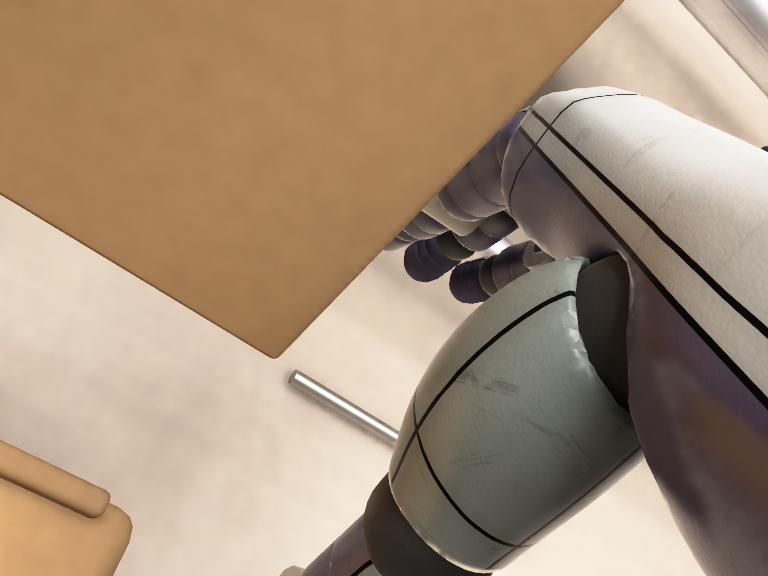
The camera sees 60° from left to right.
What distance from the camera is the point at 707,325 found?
0.211ft

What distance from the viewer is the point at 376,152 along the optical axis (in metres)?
0.099

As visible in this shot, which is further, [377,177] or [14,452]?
[14,452]

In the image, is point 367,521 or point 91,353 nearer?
point 367,521

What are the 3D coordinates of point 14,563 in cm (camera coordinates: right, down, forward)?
(-7.3, 5.4, 13.1)

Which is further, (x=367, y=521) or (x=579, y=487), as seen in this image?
(x=367, y=521)

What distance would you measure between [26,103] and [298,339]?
247 mm

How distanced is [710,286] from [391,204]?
51 mm

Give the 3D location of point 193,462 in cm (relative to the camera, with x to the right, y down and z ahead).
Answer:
(-8.1, 7.4, 28.1)

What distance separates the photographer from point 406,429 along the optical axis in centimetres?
9.8

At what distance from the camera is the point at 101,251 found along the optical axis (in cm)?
11.1

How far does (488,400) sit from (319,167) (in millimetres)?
43

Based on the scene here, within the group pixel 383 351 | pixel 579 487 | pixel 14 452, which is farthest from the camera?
pixel 383 351

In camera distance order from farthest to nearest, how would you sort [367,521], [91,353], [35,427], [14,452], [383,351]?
[383,351]
[91,353]
[35,427]
[14,452]
[367,521]

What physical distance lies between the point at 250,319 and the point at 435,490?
0.046 metres

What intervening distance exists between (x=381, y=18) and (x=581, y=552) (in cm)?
38.4

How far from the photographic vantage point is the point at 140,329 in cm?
29.1

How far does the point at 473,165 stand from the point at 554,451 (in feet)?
0.261

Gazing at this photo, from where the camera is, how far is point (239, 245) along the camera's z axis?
0.109 meters

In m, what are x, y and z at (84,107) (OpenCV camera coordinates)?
(-0.044, -0.026, 0.097)

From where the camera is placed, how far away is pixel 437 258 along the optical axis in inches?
8.00

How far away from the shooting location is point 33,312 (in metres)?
0.267

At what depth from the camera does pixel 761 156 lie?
83 mm
